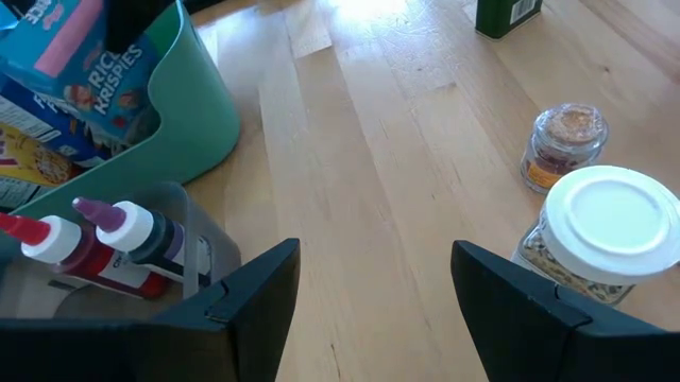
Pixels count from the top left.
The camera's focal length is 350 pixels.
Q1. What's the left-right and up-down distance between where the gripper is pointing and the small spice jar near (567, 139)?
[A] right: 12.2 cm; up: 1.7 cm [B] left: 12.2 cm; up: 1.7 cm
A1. [A] right: 12.2 cm; up: 1.7 cm

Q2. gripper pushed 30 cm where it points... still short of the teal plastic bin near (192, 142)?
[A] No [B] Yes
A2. [A] No

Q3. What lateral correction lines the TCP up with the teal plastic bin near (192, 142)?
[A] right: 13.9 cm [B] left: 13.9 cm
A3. [B] left: 13.9 cm

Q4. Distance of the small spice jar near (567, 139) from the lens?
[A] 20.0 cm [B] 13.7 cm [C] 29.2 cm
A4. [A] 20.0 cm

